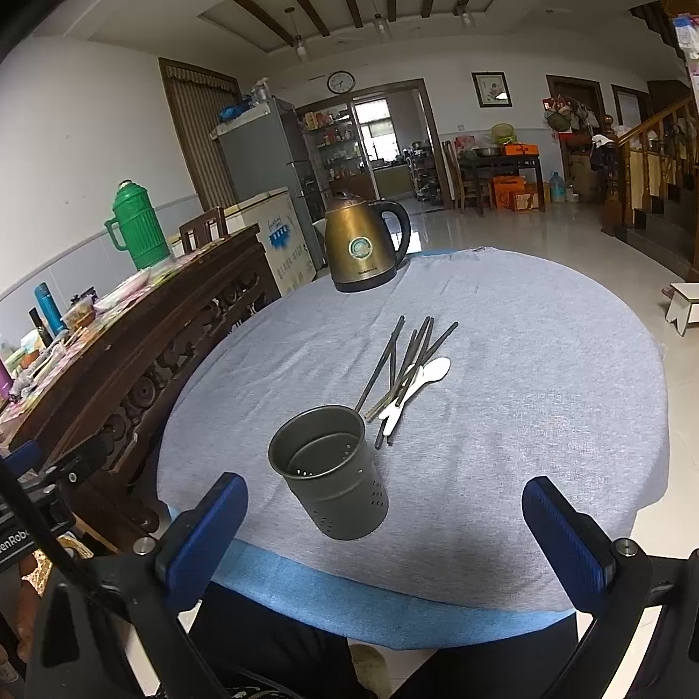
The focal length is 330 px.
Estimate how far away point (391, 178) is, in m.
4.391
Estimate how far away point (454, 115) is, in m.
3.405
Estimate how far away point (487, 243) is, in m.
2.703
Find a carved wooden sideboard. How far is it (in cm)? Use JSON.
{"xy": [121, 389], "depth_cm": 44.3}
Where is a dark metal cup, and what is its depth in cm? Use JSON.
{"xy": [321, 452], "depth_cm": 29.5}
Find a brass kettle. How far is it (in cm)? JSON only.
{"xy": [363, 258], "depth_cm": 70.0}
